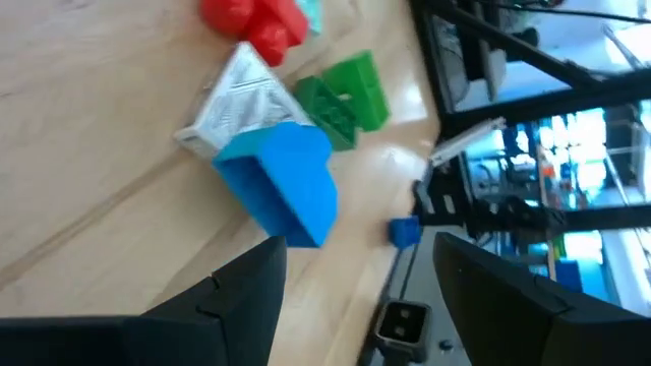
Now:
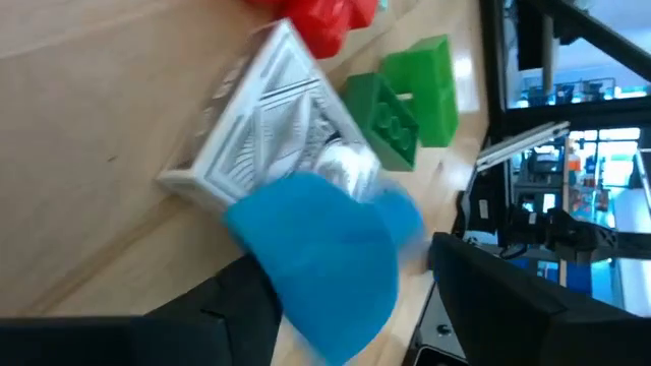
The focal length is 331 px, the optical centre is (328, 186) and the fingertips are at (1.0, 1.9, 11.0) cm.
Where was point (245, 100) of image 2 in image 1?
[221, 87]
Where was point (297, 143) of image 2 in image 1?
[259, 117]
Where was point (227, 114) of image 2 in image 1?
[212, 95]
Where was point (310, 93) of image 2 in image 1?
[265, 86]
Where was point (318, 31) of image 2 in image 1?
[268, 48]
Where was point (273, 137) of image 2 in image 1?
[242, 112]
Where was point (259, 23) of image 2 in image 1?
[229, 45]
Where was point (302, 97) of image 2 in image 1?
[260, 88]
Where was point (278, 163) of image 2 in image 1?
[245, 127]
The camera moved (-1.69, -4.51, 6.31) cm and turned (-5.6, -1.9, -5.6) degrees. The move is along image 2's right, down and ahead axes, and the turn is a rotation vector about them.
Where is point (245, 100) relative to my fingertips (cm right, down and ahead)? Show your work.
Same point in image 1: (221, 87)
Lens distortion: small
With the camera's turn undone = (221, 87) rotated by (5.6, 1.9, 5.6) degrees = (241, 42)
Disparity in y = 42 − 100 = -58 px
Pixels from centre = 42 − 186 = -144 px
Depth = (focal length × move down − pixels from centre × move ahead) ÷ disparity = (331 × (-4.51) − (-144) × 6.31) ÷ (-58) = (-1492.81 − (-908.64)) ÷ (-58) = -584.17 ÷ (-58) = 10.1 cm
Right of the camera = (x − centre x) × depth ÷ focal length = (245 − 328) × 10.1 ÷ 331 = -2.5 cm
Down from the camera = (y − centre y) × depth ÷ focal length = (100 − 186) × 10.1 ÷ 331 = -2.6 cm
Offset = (right, down, depth) − fingertips = (-2.5, -2.6, 10.1) − (1.0, 1.9, 11.0) = (-3.5, -4.5, -0.9) cm
Would closing now pinch that exact spot? no
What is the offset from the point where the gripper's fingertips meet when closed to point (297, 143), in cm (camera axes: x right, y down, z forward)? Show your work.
Same point in image 1: (259, 117)
Lens distortion: small
With the camera's turn undone = (259, 117) rotated by (5.6, 1.9, 5.6) degrees = (277, 77)
Disparity in y = 77 − 143 = -66 px
Pixels from centre = 77 − 186 = -109 px
Depth = (focal length × move down − pixels from centre × move ahead) ÷ disparity = (331 × (-4.51) − (-109) × 6.31) ÷ (-66) = (-1492.81 − (-687.79)) ÷ (-66) = -805.02 ÷ (-66) = 12.2 cm
Right of the camera = (x − centre x) × depth ÷ focal length = (297 − 328) × 12.2 ÷ 331 = -1.1 cm
Down from the camera = (y − centre y) × depth ÷ focal length = (143 − 186) × 12.2 ÷ 331 = -1.6 cm
Offset = (right, down, depth) − fingertips = (-1.1, -1.6, 12.2) − (1.0, 1.9, 11.0) = (-2.1, -3.5, 1.2) cm
Would closing now pinch that exact spot? no
